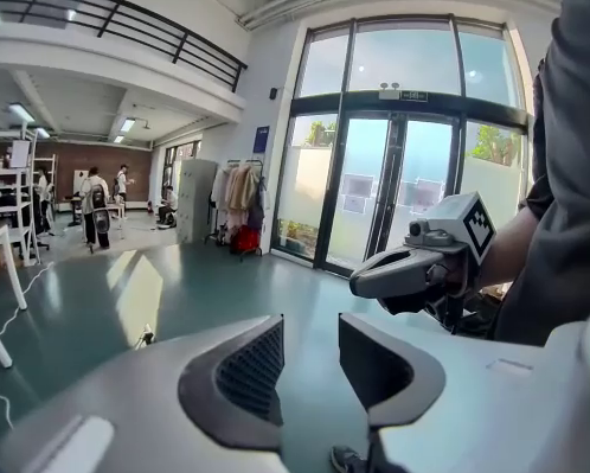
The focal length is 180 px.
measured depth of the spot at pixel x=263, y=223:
2.79m
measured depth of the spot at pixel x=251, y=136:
2.71m
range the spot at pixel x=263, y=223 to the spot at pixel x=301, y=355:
2.02m
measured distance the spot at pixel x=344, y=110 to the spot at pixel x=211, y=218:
2.92m
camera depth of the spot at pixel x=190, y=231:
3.33m
